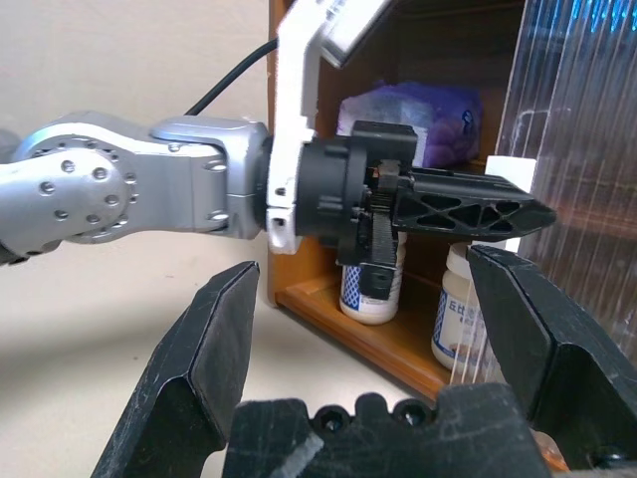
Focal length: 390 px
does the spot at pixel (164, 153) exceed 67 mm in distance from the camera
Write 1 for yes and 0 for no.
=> 1
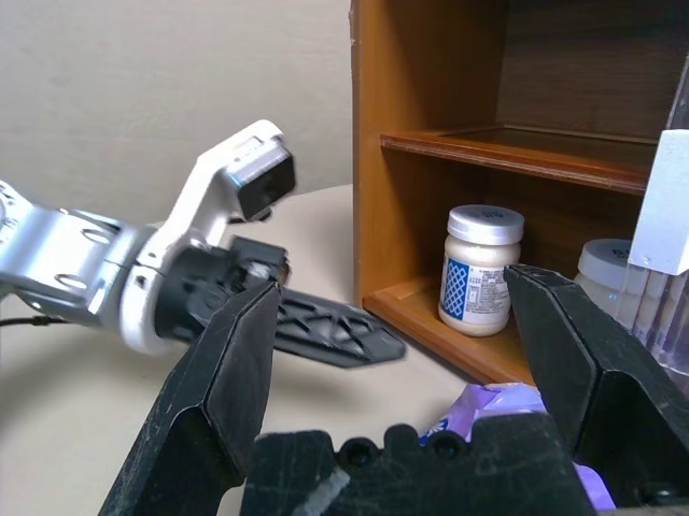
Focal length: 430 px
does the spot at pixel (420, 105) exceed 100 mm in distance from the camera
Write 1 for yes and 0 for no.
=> 1
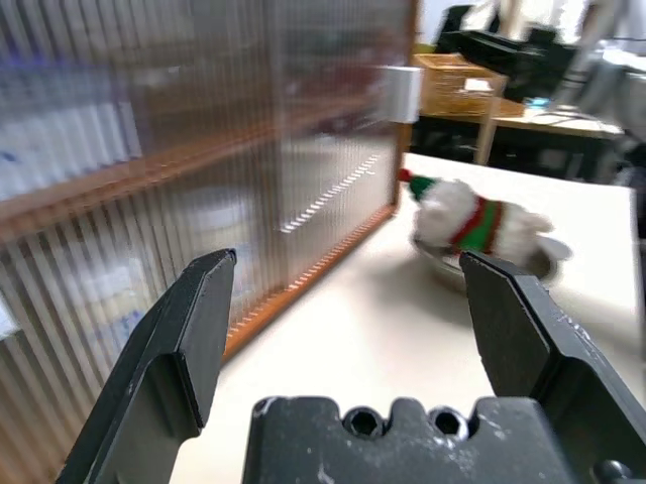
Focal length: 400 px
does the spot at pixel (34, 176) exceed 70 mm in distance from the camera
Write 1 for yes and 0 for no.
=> 1
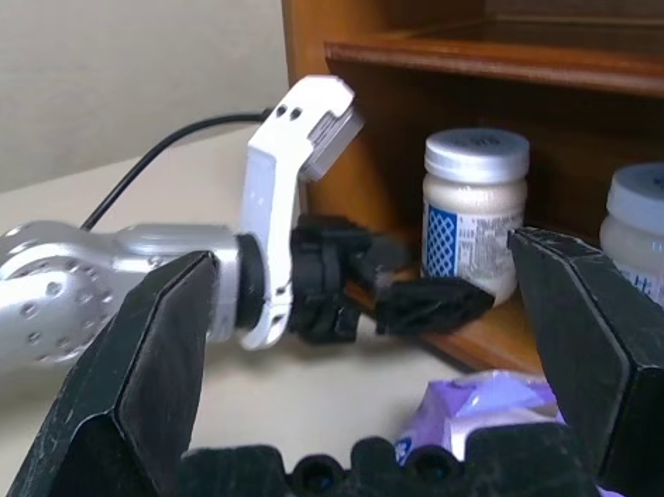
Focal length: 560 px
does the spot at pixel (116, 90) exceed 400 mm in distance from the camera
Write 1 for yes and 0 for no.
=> 1
